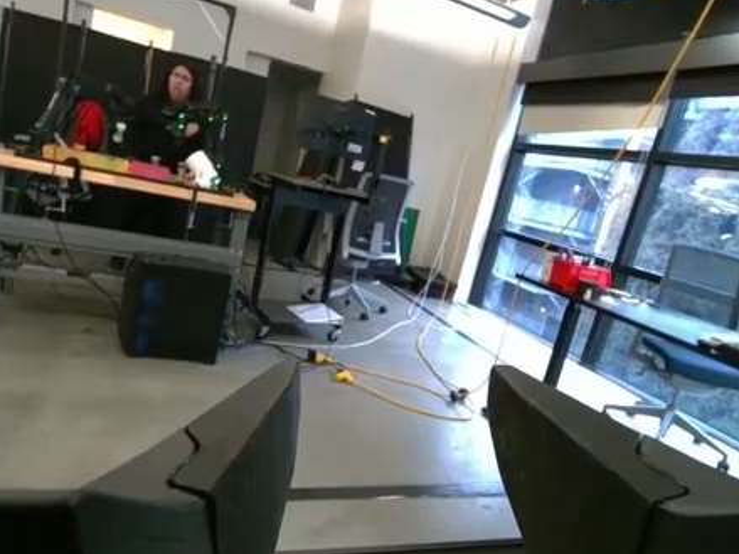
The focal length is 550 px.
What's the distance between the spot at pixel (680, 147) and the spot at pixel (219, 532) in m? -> 4.28 m
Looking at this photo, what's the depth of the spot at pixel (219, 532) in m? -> 0.06 m
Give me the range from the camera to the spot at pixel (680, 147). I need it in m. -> 3.70 m
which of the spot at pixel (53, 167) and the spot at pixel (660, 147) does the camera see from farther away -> The spot at pixel (660, 147)
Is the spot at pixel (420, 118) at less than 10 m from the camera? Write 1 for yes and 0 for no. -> 1
